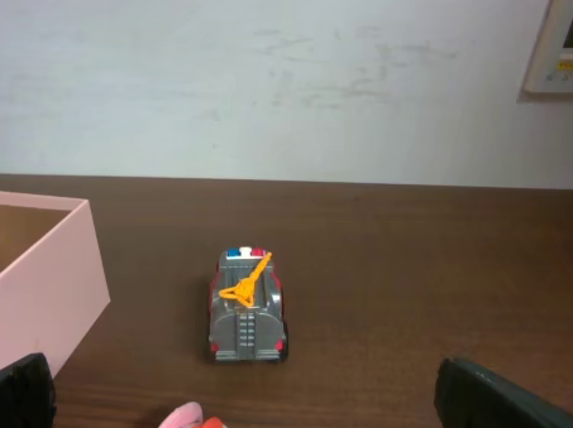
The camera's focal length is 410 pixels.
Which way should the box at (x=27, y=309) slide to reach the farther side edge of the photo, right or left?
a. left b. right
b.
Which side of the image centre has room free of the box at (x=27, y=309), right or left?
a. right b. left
a.
